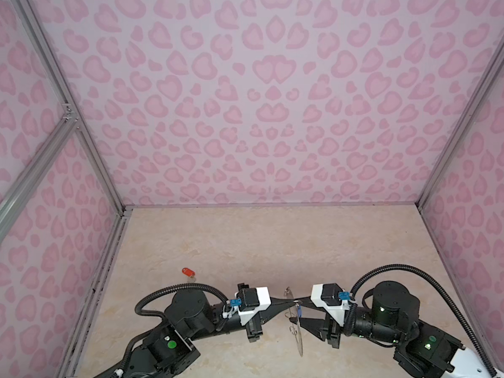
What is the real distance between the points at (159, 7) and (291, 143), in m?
0.521
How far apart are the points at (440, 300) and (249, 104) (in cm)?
73.6
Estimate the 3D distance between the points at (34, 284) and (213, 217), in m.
0.597
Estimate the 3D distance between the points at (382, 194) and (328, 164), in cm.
27.0
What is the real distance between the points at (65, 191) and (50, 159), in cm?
16.0
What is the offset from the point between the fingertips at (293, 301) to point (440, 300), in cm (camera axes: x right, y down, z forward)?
23.1, -2.1, -8.3
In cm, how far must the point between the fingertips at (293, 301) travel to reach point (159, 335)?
25.3
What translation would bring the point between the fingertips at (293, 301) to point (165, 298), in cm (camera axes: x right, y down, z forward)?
-20.3, -3.7, -14.9
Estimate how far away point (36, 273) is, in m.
0.822
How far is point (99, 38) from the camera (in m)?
0.815
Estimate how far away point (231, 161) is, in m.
1.116
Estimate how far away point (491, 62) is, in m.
0.851
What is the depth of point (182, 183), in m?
1.179
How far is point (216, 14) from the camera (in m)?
0.787
